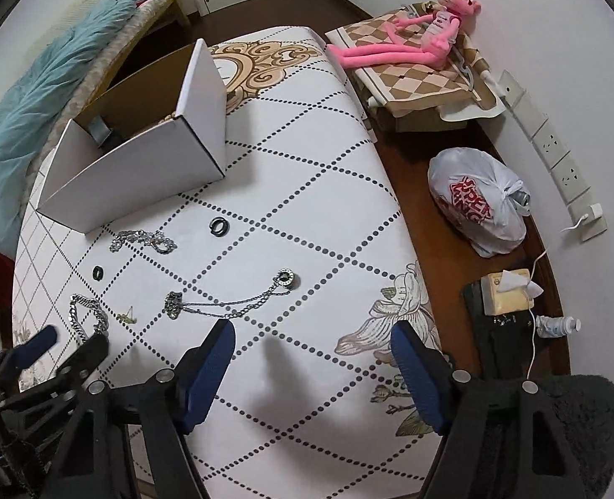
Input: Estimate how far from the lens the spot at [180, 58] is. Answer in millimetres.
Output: About 165 mm.
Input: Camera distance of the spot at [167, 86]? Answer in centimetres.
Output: About 18.8 cm.
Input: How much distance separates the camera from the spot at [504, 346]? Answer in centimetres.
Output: About 44.1 cm.
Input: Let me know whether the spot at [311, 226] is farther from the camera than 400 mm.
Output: No.
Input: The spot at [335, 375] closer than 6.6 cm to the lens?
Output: No.
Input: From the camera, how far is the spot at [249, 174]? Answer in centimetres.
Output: About 18.1 cm.
